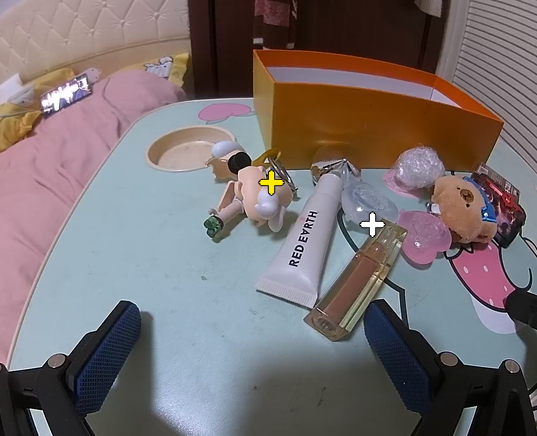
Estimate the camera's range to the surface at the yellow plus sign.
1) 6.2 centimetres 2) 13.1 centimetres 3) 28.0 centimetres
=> 2
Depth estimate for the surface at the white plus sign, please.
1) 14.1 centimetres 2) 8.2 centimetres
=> 1
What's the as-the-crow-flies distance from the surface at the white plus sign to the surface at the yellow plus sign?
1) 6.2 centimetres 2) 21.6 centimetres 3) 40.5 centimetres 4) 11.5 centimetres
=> 1
